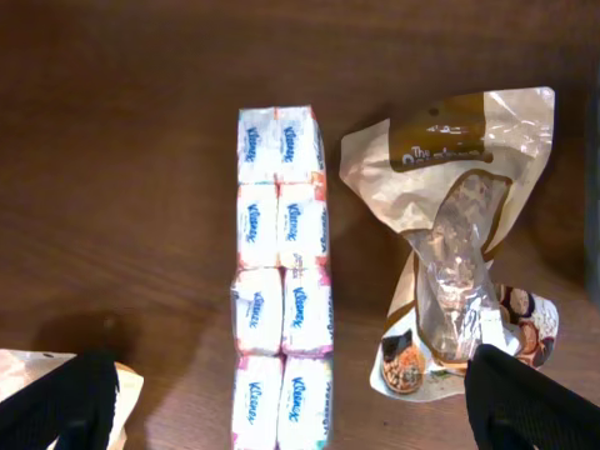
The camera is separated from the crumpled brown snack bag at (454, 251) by 25.0 centimetres.
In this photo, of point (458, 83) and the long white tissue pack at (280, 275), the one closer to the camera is the long white tissue pack at (280, 275).
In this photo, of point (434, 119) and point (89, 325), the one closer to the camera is point (434, 119).
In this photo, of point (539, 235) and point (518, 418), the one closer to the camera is point (518, 418).
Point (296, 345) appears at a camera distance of 24.7 centimetres.
